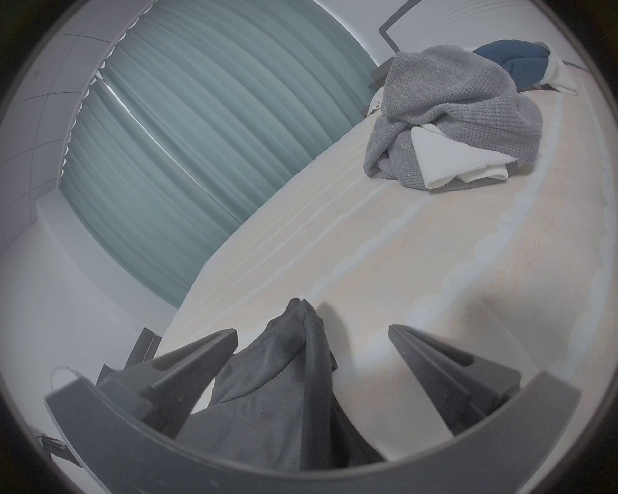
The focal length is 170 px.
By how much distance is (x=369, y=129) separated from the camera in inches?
19.61

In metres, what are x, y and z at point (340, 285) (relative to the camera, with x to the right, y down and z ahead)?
(0.027, 0.032, 0.138)

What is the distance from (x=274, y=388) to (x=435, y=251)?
14.6 centimetres

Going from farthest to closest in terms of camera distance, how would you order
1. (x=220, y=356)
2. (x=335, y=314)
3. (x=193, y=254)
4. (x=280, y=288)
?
(x=193, y=254)
(x=280, y=288)
(x=335, y=314)
(x=220, y=356)

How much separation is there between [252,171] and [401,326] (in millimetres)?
1327

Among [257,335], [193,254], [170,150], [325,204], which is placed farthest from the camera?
[193,254]

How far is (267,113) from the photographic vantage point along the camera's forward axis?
3.137 feet

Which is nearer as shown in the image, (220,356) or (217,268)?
(220,356)

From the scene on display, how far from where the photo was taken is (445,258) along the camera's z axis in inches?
3.47

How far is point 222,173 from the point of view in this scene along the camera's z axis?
3.706 ft

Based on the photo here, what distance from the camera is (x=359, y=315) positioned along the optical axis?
0.353 ft

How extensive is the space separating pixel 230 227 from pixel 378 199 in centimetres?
140.6

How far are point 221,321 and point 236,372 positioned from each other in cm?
15.1

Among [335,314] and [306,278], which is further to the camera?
[306,278]

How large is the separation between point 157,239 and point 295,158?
1547 millimetres

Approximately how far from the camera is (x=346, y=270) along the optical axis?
0.145 meters

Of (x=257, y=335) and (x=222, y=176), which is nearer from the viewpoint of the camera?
(x=257, y=335)

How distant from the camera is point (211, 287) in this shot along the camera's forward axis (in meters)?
0.468

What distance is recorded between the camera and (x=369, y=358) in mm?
83

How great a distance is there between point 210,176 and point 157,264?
123.0 centimetres

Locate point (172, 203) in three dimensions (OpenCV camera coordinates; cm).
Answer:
(-118.1, -38.2, 117.3)

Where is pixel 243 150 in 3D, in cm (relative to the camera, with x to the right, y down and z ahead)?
(-47.6, -71.2, 106.5)

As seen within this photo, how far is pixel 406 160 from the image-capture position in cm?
15.1
